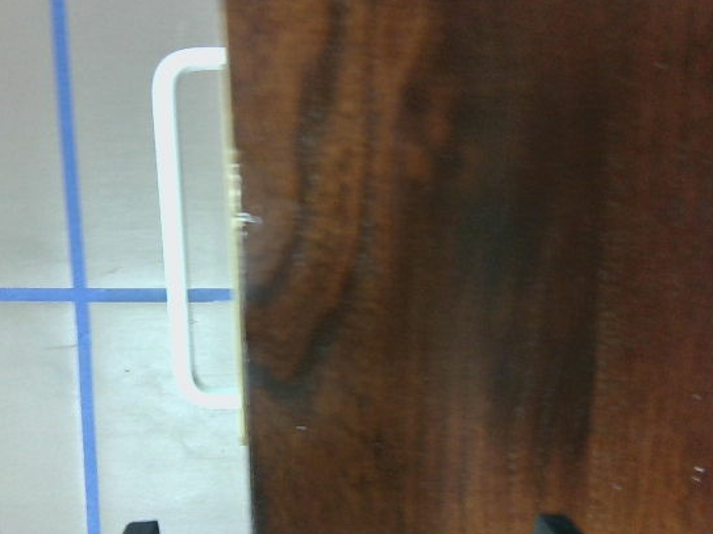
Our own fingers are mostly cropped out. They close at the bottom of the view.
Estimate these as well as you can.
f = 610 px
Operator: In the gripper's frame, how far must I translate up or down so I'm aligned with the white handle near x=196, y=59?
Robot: up: 8.0 in
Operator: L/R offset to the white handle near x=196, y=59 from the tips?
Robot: left: 3.3 in
